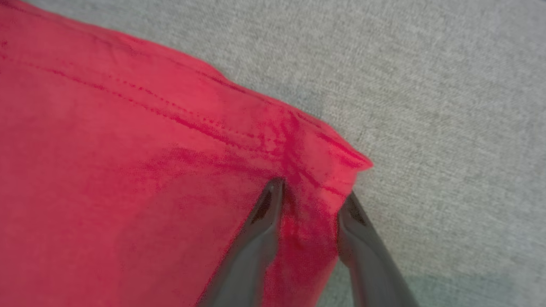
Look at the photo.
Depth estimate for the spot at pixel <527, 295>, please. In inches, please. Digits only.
3.4
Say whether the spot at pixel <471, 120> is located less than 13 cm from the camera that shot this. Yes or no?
yes
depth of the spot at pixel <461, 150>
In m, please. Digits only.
0.085
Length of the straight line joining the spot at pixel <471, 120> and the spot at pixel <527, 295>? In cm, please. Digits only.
7.1
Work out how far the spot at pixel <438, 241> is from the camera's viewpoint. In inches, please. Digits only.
3.4
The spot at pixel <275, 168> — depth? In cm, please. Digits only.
9.7
